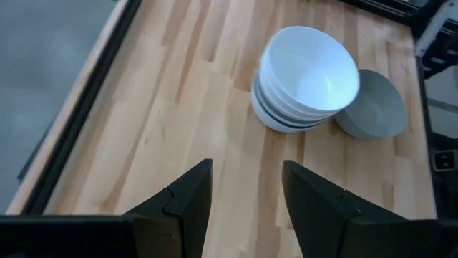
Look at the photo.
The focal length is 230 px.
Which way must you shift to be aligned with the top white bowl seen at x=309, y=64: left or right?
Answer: Right.
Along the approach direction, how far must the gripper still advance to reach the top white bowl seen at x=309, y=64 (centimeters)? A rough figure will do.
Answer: Approximately 32 cm.
